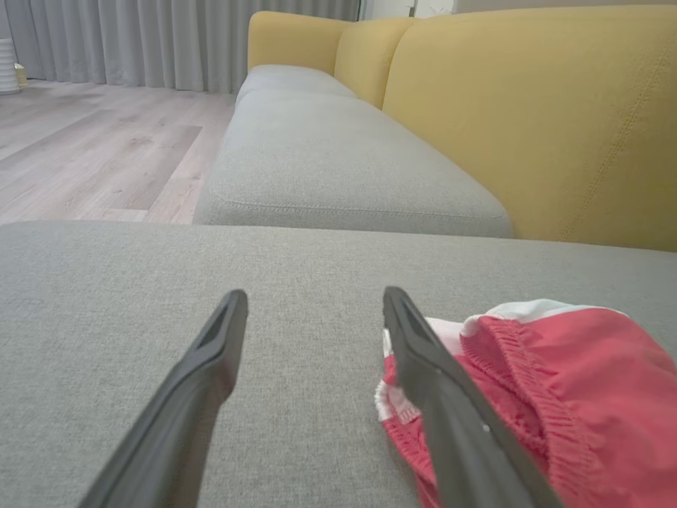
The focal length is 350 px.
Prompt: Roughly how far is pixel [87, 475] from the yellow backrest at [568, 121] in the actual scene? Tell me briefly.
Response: Best guess: 74.8 centimetres.

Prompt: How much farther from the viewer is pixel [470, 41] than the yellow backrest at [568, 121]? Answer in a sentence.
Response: The gap is 30.5 centimetres.

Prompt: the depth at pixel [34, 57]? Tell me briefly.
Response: Estimated at 284.8 centimetres.

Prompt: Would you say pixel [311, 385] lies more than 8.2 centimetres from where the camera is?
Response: Yes

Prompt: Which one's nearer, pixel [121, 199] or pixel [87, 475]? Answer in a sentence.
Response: It's pixel [87, 475].

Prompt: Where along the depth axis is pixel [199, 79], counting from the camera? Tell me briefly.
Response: Depth: 322.6 centimetres.

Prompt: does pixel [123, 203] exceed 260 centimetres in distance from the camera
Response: No

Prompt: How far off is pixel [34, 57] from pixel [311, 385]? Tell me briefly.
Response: About 421.8 centimetres.

